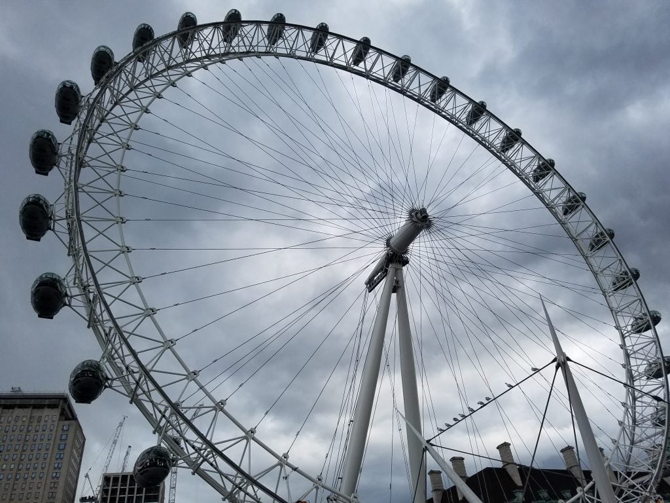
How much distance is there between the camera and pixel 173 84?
26031 millimetres

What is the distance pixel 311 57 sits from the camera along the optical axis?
101 feet

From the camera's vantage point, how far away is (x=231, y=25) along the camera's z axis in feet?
93.9

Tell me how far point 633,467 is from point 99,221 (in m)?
33.3

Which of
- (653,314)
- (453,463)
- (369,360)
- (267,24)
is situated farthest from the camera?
(453,463)

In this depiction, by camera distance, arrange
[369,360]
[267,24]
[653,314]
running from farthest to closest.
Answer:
[653,314] > [267,24] > [369,360]

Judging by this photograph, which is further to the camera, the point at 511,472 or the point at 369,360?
the point at 511,472

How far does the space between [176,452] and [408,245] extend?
1457 centimetres

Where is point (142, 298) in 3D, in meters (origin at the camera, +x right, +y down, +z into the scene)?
(-7.15, 1.77, 19.62)

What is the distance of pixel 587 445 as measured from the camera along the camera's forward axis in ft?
55.0

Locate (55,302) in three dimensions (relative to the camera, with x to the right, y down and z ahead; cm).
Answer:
(-974, 177, 1834)

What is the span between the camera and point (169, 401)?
685 inches

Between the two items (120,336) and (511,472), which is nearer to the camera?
(120,336)

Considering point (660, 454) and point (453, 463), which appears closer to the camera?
point (660, 454)

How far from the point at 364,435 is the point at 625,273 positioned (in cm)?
2571

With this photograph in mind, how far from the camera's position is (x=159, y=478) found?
53.8 feet

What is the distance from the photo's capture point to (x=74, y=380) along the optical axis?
17.0m

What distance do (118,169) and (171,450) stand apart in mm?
11886

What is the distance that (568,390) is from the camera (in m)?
17.2

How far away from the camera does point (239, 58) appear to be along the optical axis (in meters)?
28.5

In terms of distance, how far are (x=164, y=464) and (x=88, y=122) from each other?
14.5 meters

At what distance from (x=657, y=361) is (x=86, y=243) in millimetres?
35175

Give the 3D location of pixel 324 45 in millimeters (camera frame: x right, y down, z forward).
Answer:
(-604, -12251, 31359)
